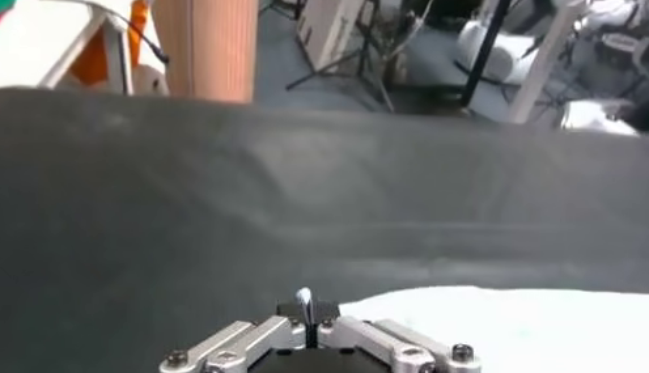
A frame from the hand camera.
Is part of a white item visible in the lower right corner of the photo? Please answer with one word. Yes
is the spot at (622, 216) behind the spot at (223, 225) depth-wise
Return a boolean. True
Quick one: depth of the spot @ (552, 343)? 244 mm
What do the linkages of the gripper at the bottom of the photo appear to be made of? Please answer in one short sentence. The gripper's linkages appear to be made of metal.
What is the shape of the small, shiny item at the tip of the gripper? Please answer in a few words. Narrow and elongated
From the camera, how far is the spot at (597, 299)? 277 mm
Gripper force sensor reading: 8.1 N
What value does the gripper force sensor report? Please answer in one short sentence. The gripper force sensor reports 8.1 N.
